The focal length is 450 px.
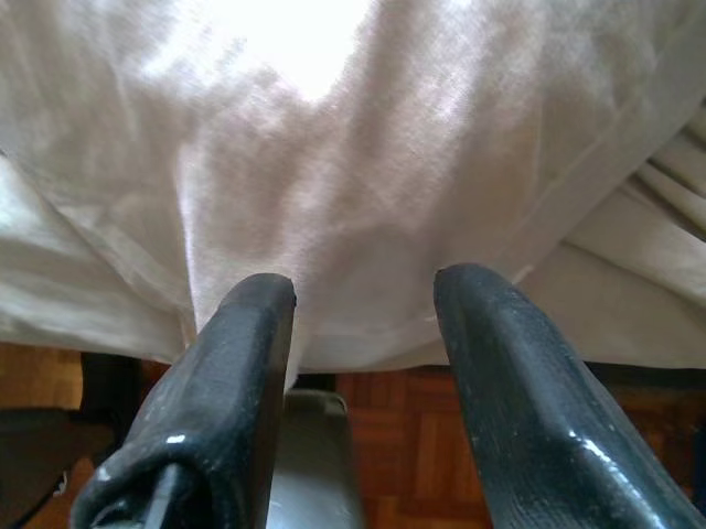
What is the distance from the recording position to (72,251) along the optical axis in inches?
7.42

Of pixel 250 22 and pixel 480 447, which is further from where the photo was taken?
pixel 250 22

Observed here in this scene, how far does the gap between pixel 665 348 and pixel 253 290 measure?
0.214 meters

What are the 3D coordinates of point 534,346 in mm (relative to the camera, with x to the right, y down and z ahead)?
(27, 13, 64)

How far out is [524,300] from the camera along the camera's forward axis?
76 mm

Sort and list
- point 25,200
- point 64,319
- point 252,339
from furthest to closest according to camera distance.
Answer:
point 64,319 > point 25,200 > point 252,339

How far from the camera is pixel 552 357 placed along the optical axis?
2.45 inches

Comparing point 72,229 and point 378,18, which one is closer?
point 378,18

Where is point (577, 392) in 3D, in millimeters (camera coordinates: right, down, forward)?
(30, 18, 58)

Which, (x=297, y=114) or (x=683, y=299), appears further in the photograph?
(x=683, y=299)

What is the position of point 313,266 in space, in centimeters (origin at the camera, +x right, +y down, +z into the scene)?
(-1.0, 0.2, 11.7)

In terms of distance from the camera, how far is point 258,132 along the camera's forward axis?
0.349 feet

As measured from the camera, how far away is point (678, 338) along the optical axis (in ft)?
0.671

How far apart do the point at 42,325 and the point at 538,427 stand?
0.800 ft

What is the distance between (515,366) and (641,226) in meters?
0.142

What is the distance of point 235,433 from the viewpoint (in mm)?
56

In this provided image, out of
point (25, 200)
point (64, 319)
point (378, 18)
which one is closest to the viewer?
point (378, 18)

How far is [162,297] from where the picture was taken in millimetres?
190

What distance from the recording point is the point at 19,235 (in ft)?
0.595

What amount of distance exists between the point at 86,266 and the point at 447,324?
17.0 centimetres

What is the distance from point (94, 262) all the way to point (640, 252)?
22.8 cm

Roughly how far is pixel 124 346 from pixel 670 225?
0.253 meters

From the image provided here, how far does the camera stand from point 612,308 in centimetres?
19.8
